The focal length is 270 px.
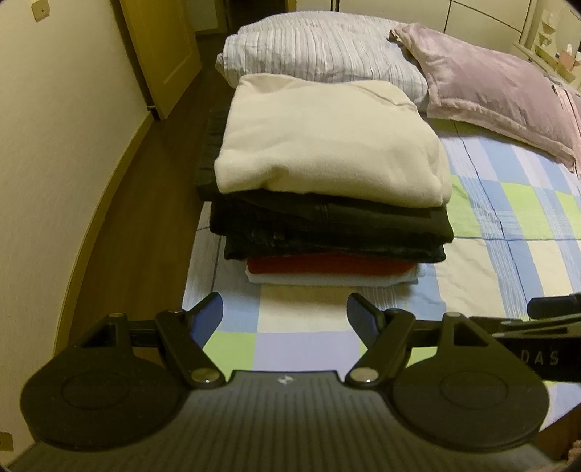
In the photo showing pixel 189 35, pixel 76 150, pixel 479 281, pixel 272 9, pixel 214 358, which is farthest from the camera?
pixel 272 9

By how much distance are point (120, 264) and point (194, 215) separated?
42.4cm

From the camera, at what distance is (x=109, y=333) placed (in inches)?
3.02

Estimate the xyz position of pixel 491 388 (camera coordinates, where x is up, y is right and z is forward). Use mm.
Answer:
(-37, 50, 43)

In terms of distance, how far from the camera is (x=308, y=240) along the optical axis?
308 millimetres

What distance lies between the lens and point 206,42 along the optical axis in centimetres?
237.0

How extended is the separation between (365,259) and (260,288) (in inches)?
6.33

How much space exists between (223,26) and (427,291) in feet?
11.415

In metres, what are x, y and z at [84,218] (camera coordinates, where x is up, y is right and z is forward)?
(0.082, -0.991, 1.050)

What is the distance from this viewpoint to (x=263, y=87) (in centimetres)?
31.6

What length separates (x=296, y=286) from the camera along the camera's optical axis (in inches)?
15.77

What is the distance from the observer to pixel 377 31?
75.1 cm

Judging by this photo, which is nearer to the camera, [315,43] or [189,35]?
[315,43]

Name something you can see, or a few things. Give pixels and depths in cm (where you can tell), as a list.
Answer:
- door (163,47): 134.2 cm
- wall (55,145)
- mauve pillow (498,84)
- cream garment (327,142): 24.1 cm
- striped grey pillow (320,47): 57.4 cm

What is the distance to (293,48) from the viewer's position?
561 mm

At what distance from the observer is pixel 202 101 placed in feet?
5.486

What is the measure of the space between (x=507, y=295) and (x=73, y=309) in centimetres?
153.6

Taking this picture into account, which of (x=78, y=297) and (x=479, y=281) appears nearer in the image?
(x=479, y=281)
